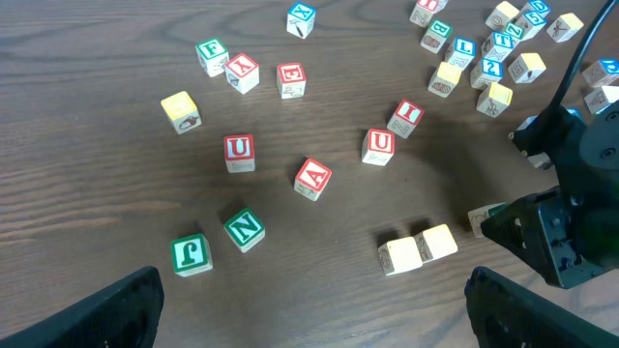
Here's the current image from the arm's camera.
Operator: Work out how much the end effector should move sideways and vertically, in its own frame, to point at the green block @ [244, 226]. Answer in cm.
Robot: left 6.4 centimeters; down 10.5 centimeters
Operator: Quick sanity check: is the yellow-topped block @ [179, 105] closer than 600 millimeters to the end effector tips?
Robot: yes
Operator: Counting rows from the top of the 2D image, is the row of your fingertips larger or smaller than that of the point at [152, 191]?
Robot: larger
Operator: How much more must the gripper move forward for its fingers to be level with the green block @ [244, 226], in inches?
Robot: 7.0 inches
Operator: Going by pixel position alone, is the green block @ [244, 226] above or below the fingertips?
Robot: above
